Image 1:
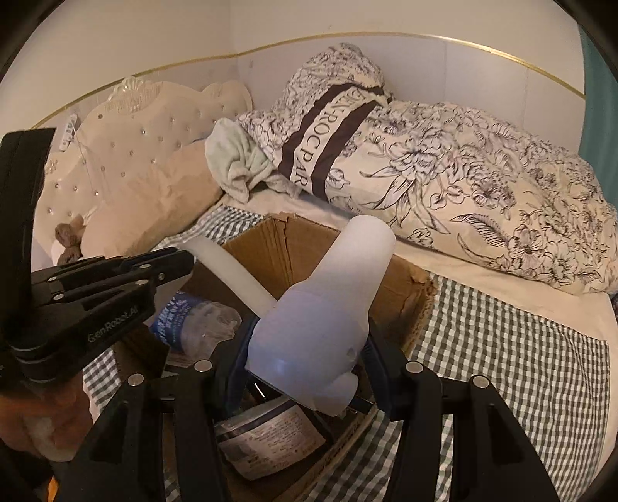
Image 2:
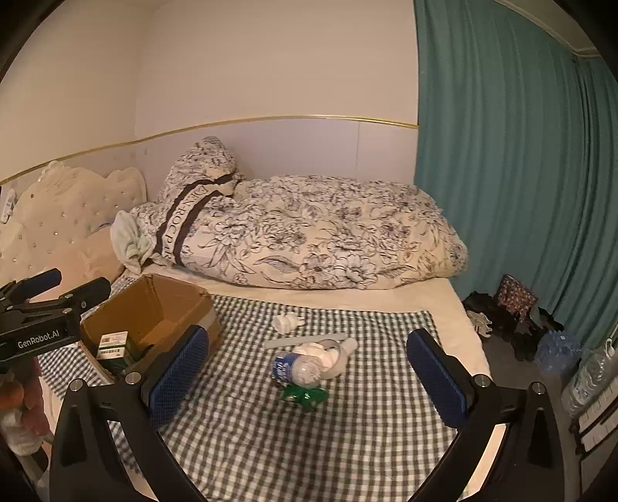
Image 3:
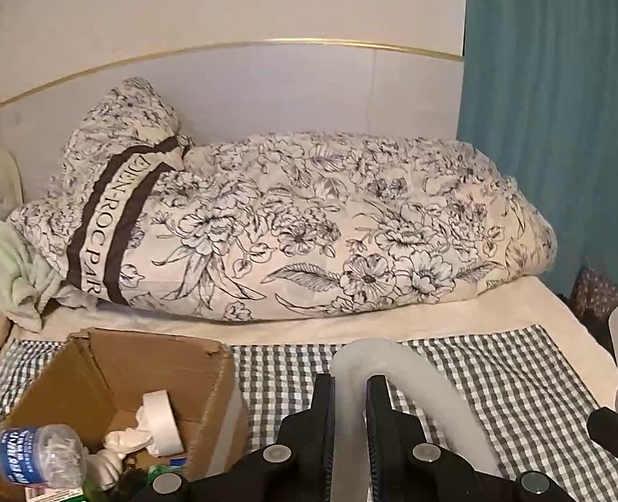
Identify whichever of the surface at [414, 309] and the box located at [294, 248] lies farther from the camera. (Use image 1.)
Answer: the box located at [294, 248]
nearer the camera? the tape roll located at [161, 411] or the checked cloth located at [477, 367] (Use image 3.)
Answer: the tape roll
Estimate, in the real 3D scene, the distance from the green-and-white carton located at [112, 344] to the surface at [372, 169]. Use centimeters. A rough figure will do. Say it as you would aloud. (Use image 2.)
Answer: one hundred thirty-six centimetres
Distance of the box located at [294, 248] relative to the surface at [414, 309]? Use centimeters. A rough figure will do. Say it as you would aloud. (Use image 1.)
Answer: eighteen centimetres
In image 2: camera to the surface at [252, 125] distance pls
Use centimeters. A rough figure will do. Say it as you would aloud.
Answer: one hundred twenty-five centimetres
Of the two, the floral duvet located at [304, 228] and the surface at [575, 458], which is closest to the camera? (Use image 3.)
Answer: the surface at [575, 458]
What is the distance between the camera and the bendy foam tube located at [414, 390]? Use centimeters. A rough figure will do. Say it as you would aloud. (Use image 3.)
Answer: twelve centimetres
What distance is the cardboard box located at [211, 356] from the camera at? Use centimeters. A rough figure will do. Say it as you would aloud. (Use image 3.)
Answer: thirty-seven centimetres
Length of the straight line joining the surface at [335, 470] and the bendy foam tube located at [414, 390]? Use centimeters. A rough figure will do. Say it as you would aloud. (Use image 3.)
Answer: four centimetres
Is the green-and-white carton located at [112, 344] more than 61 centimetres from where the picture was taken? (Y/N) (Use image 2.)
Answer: N
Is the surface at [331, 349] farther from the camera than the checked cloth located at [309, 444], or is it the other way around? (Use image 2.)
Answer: the surface at [331, 349]
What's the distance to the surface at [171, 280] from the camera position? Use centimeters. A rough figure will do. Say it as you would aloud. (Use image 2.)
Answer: forty-nine centimetres
